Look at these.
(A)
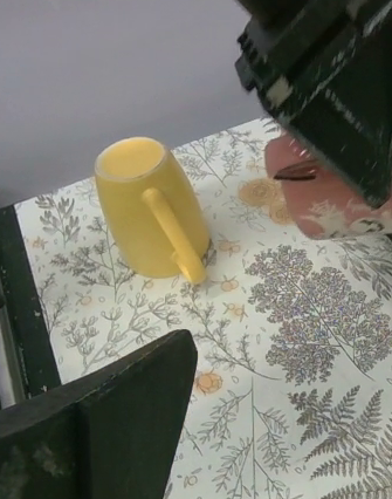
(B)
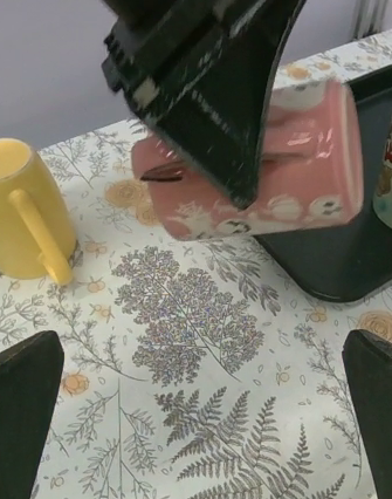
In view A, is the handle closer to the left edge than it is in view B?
no
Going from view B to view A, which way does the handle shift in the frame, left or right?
right
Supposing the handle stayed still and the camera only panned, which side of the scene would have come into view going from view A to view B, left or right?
right
